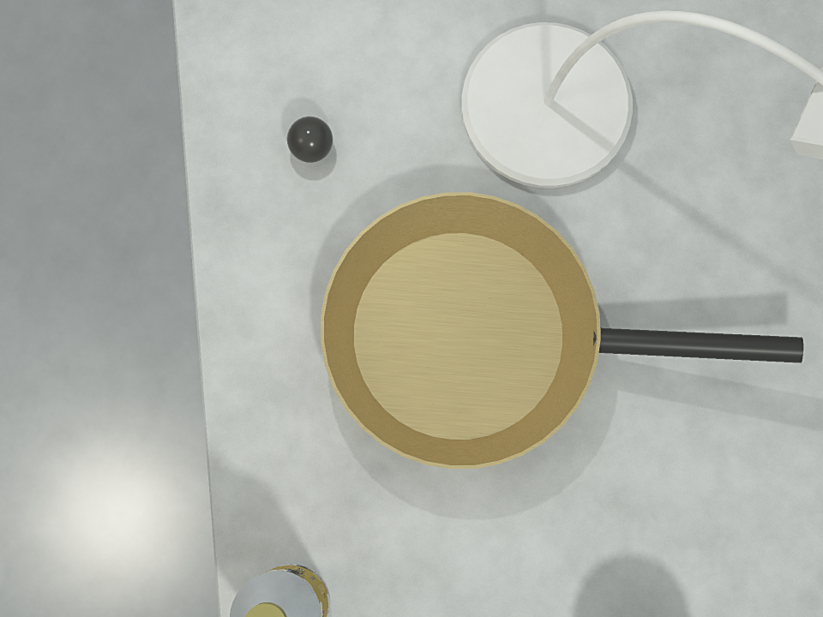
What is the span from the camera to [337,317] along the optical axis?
1.013m

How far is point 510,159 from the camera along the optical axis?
104.9 cm

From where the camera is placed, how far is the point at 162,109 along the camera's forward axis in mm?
1983

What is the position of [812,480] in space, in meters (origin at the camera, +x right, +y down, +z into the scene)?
(0.351, 0.151, 1.021)

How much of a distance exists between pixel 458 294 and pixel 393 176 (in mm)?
125

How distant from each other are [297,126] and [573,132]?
24.9 cm

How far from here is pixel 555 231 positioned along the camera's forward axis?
1010 millimetres

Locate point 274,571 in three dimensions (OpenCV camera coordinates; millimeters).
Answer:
(-104, 199, 882)

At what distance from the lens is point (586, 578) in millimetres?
1005

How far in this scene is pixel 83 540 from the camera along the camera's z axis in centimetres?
185.9

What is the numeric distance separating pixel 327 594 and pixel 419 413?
0.567 ft

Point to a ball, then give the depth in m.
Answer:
[309, 139], 1.027 m

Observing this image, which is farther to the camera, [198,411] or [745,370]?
[198,411]

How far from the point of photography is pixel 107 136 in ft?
6.475

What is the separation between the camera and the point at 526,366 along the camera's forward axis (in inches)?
40.61

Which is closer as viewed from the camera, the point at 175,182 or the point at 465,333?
the point at 465,333

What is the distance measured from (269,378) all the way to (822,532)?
501 millimetres
